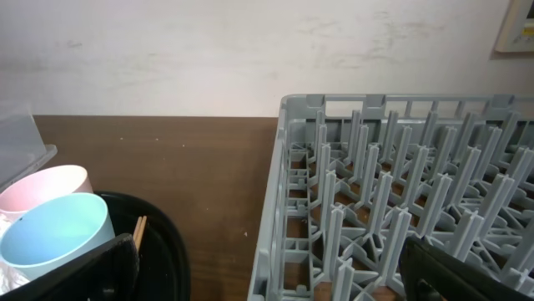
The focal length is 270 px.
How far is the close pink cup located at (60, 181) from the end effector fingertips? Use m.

~0.312 m

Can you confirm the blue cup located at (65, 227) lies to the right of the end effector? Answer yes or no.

No

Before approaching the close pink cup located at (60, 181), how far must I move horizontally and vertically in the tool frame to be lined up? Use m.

0.233 m to the left, 0.087 m down

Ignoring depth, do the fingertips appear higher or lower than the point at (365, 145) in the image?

Lower

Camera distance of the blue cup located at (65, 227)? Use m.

~0.255 m

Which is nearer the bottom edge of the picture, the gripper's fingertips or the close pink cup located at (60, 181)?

The gripper's fingertips

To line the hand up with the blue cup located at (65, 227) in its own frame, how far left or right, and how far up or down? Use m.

0.190 m to the left, 0.101 m down

